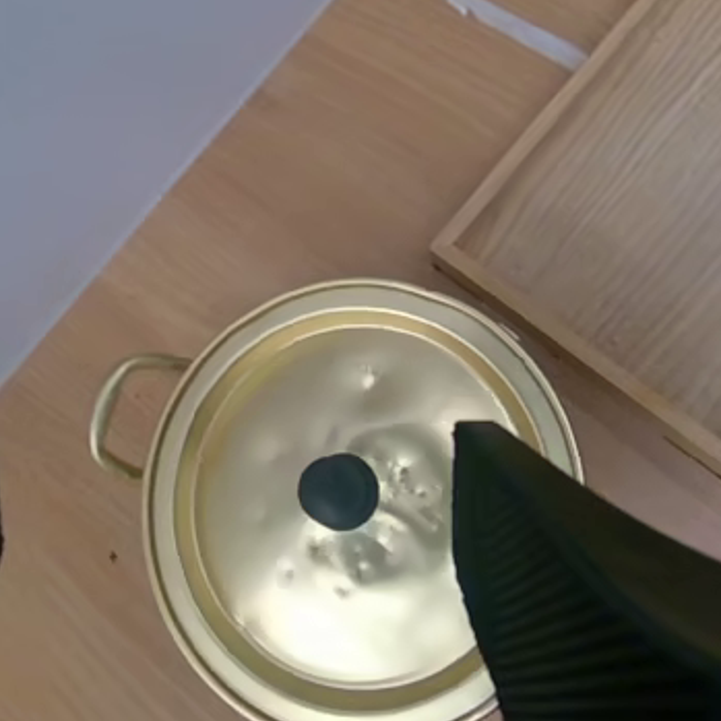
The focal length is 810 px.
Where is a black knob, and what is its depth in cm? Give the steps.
Position in the image: (337, 486)
Edges: (311, 463), (366, 518)
Apparent span = √((366 − 311)² + (518 − 463)²) = 78 px
True span ≈ 2.8 cm
Distance = focal length × true span ÷ apparent span = 810 × 2.8 ÷ 78 = 29.1 cm
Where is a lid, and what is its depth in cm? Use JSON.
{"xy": [304, 445], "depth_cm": 31.0}
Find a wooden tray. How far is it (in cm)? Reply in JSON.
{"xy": [717, 195], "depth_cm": 36.2}
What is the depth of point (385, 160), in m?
0.42
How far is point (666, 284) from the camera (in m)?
0.36
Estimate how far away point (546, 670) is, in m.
0.08
